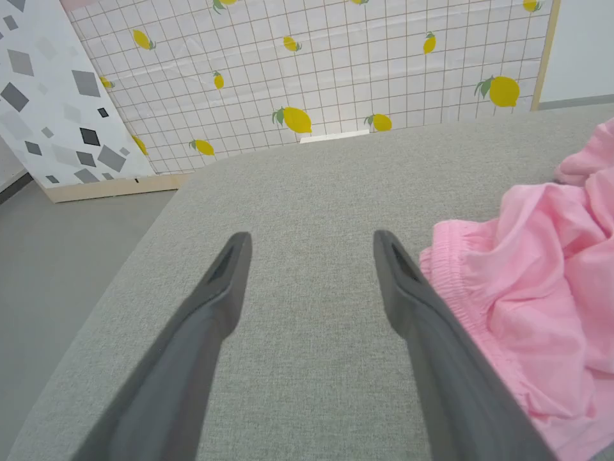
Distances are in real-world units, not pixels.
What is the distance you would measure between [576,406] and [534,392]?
17 millimetres

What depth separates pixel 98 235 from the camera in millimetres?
1073

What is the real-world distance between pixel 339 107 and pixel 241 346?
0.833 meters

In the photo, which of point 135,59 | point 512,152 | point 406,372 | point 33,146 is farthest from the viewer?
point 33,146

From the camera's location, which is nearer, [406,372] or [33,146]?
[406,372]

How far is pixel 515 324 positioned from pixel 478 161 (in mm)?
225

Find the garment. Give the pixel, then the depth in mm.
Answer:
(581, 268), 161 mm

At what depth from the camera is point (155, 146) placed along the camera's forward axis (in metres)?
1.065

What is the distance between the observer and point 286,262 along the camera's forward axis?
28.2cm

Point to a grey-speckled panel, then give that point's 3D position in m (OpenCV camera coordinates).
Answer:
(19, 84), at (-0.943, -0.479, 0.943)

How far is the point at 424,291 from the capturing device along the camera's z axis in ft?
0.266

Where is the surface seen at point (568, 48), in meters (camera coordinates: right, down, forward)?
(0.804, -0.558, 0.917)

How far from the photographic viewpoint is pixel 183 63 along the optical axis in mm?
865

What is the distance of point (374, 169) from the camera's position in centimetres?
36.4

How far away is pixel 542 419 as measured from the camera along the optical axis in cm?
13.7

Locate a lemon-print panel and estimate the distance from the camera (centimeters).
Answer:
[307,64], 84.2 centimeters

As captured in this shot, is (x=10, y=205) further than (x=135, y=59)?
Yes

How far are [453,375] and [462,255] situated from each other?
0.427 ft

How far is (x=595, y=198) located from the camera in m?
0.171

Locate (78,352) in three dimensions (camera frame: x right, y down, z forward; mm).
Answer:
(-206, 110, 275)
